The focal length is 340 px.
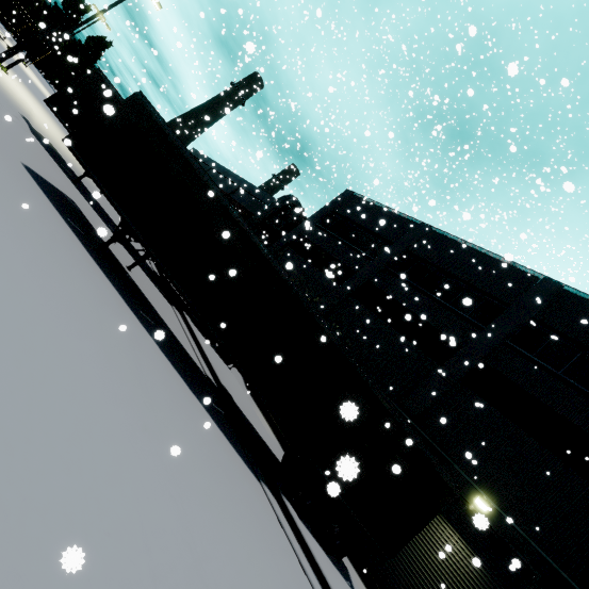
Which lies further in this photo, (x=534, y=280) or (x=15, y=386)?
(x=534, y=280)

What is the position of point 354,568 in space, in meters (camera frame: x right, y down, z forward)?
(2.21, 10.13, 12.45)

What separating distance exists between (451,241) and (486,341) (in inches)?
291

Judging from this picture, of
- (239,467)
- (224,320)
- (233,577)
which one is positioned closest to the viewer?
(233,577)

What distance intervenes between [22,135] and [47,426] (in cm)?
1408

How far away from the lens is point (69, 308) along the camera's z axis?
630 centimetres

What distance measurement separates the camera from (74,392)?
15.2 feet

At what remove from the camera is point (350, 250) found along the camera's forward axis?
78.0 ft

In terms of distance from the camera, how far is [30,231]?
23.7 feet

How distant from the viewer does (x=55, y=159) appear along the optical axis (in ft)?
51.4

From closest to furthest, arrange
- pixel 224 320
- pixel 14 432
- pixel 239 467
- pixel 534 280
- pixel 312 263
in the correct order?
pixel 14 432, pixel 239 467, pixel 224 320, pixel 534 280, pixel 312 263

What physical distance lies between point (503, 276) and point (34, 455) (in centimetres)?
2032

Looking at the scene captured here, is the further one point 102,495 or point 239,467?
point 239,467

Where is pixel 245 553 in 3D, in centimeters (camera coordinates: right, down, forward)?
(-83, 441, 573)

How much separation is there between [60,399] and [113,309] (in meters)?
4.51

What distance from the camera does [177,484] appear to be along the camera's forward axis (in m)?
5.35

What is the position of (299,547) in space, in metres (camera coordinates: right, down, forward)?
(0.13, 6.06, 8.05)

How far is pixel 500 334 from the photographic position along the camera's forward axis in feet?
52.5

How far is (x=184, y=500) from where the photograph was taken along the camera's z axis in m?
5.21

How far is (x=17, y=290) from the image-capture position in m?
5.18

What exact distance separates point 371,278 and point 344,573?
606 inches

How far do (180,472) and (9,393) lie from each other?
10.0 ft

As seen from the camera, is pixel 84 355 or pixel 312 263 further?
pixel 312 263
